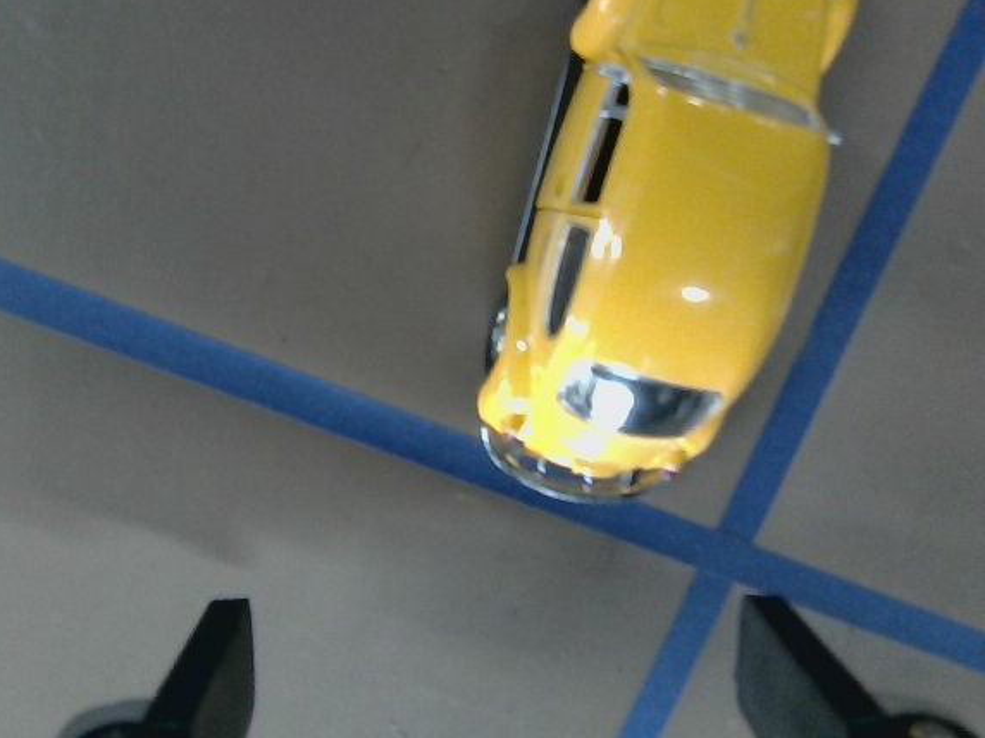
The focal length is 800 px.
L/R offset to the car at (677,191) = 1.0 in to the right
